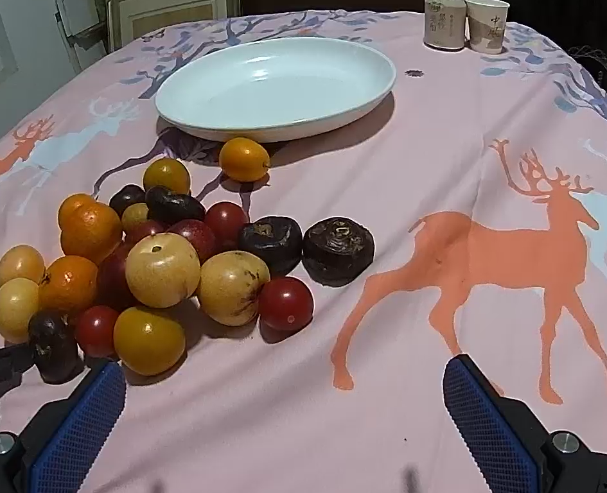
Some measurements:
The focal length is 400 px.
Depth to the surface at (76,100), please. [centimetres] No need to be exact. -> Maybe 49 centimetres.
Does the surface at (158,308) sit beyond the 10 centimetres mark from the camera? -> Yes
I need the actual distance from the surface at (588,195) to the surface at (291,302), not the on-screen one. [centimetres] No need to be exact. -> The distance is about 26 centimetres.
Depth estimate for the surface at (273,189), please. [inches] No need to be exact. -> 12 inches or so.
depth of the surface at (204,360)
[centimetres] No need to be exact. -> The camera is 20 centimetres from the surface at (204,360).
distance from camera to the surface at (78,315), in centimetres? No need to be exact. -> Looks like 20 centimetres.
